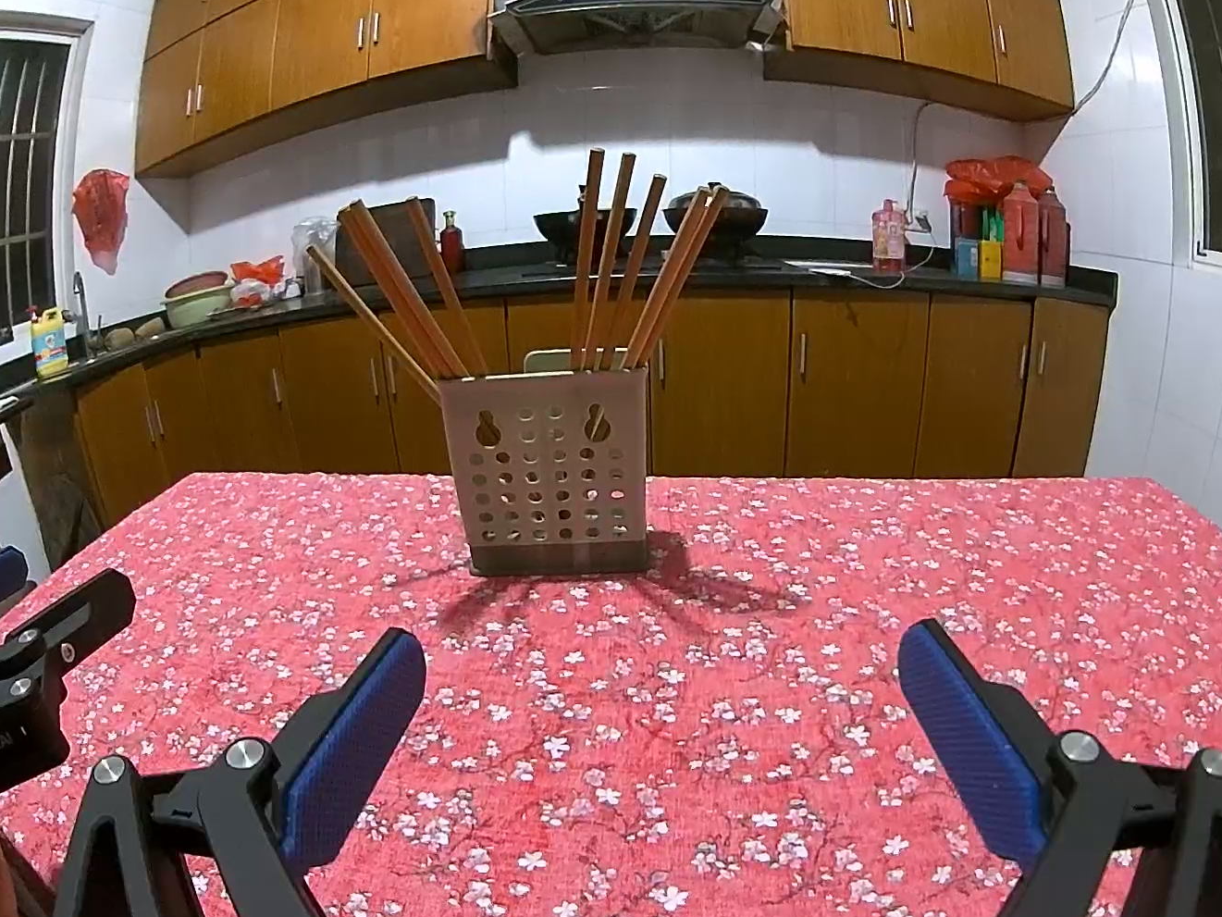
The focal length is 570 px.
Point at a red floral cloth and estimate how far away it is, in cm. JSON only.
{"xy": [661, 818], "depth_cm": 21.2}
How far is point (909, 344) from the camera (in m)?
1.506
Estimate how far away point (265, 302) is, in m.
1.774
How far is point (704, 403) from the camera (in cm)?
156.2
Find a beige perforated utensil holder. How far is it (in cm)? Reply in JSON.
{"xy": [549, 454], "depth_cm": 36.3}
